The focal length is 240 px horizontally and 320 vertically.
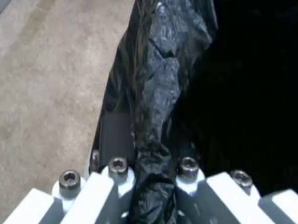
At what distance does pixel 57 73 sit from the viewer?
0.645 metres

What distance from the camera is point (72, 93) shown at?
0.631 meters

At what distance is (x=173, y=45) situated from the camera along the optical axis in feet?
0.381

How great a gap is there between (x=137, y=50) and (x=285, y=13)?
13.8 centimetres

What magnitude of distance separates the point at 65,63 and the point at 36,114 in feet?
0.564

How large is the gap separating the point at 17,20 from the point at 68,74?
22.3cm

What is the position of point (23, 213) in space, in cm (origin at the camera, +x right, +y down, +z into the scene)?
(-3.8, 2.3, 7.0)

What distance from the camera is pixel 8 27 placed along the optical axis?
26.13 inches

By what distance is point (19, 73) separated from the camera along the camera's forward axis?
593mm

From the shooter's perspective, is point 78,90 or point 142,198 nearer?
point 142,198

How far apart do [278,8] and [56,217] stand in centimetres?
19.7

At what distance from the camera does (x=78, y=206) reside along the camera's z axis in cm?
7.3

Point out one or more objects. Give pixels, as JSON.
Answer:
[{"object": "crinkled black bag", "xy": [224, 54]}]

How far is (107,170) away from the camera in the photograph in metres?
0.091

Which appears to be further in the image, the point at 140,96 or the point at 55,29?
the point at 55,29

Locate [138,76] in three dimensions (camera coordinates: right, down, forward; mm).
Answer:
(-5, -12, 111)

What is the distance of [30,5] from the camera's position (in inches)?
29.65

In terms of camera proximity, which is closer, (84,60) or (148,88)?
(148,88)
